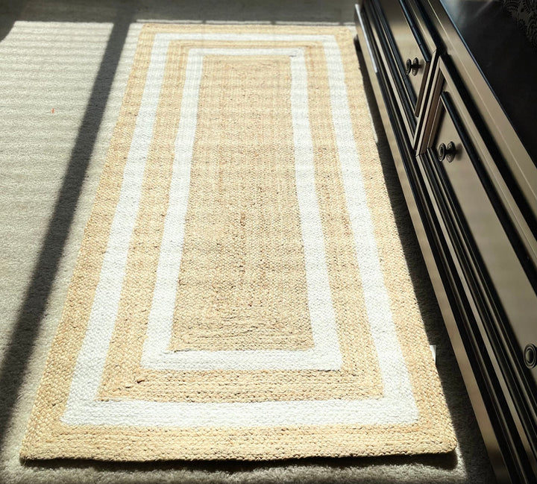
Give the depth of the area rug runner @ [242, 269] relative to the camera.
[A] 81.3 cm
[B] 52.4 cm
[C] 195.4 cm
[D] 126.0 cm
[C] 195.4 cm

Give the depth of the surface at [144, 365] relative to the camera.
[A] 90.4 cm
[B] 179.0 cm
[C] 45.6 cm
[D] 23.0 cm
[B] 179.0 cm

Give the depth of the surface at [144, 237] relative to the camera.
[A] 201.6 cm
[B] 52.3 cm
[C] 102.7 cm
[A] 201.6 cm

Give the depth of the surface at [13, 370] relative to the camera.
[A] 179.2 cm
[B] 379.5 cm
[A] 179.2 cm

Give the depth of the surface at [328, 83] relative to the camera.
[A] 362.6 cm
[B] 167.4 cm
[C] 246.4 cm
[C] 246.4 cm

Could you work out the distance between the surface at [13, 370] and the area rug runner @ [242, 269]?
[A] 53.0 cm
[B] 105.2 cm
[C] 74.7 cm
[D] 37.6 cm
[A] 53.0 cm

